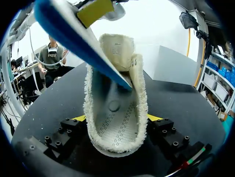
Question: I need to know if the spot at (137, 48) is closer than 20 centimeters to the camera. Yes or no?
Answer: no

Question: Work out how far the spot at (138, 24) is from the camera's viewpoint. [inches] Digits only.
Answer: 39.6

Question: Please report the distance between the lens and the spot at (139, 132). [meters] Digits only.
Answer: 0.061

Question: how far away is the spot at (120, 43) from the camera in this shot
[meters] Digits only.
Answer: 0.152

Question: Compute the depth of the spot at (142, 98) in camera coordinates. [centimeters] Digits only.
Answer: 8.6

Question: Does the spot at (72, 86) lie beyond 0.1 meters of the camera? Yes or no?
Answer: yes

